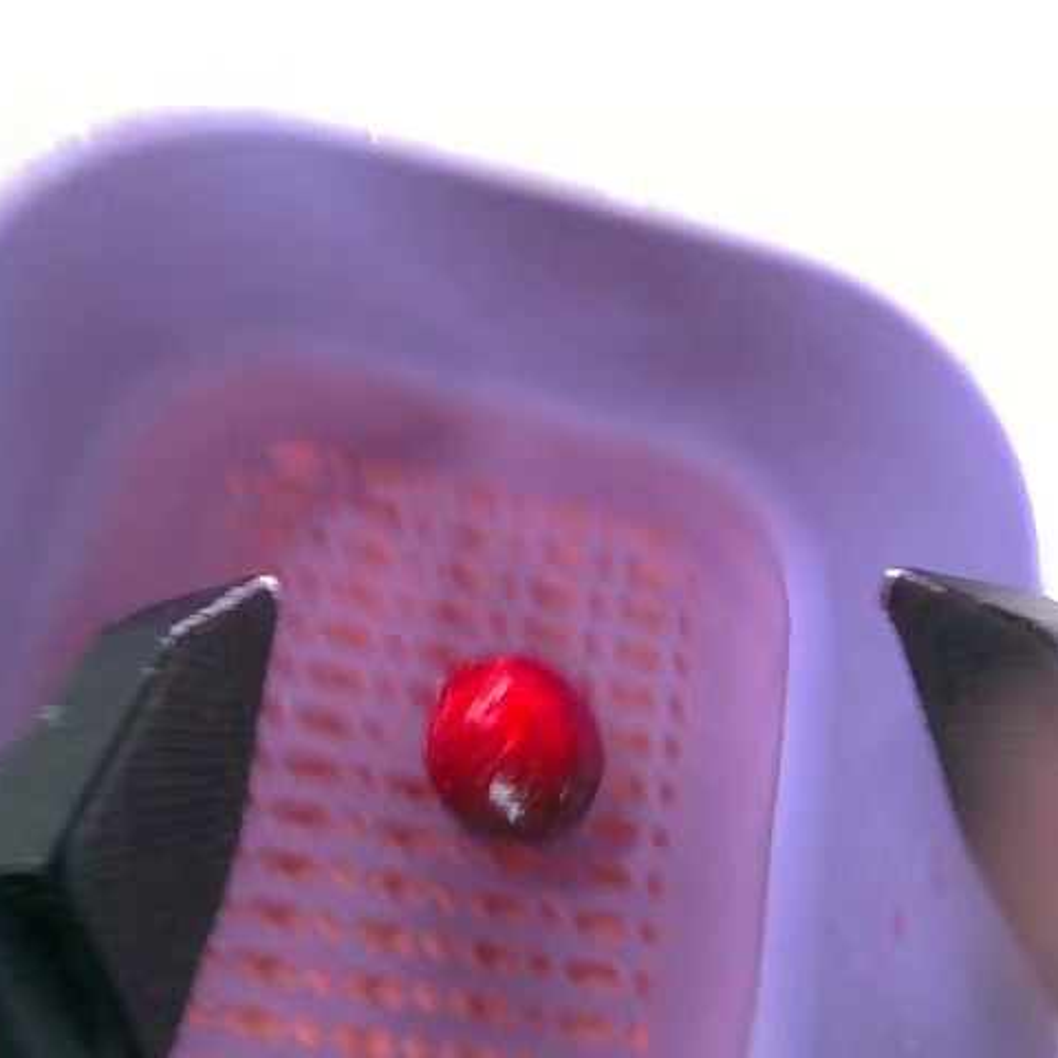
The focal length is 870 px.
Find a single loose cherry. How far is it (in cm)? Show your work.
Pixel: (512, 746)
Opposite edges: (425, 726), (603, 770)
Apparent size = sqrt((603 - 425)^2 + (770 - 726)^2) = 183 px
Real size: about 3.2 cm
Distance from the camera = focal length * real size / apparent size = 870 * 3.2 / 183 = 15.2 cm
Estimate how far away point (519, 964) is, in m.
0.142
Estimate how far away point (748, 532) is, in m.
0.171
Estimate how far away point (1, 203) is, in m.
0.103
